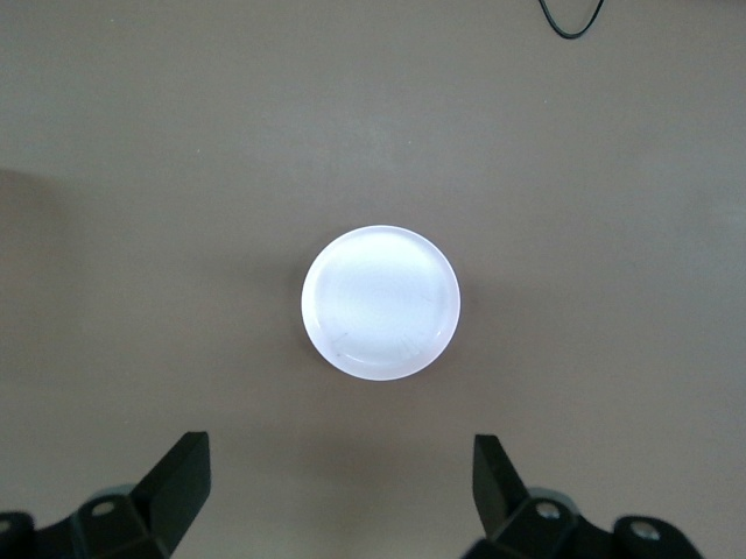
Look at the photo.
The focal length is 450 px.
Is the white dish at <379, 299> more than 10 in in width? No.
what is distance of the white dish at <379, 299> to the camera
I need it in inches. 21.2 in.
